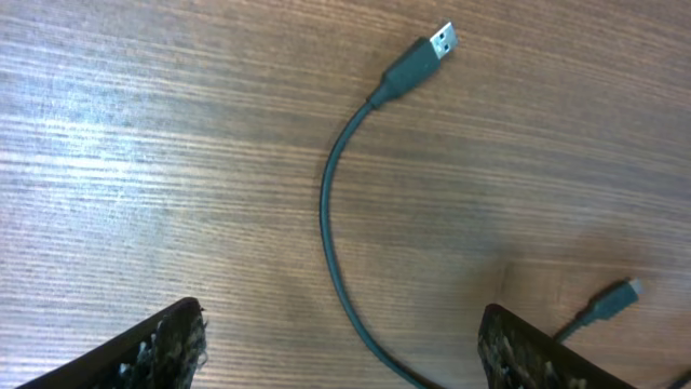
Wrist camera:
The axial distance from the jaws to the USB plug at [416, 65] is 0.097 meters.
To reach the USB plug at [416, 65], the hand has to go right.
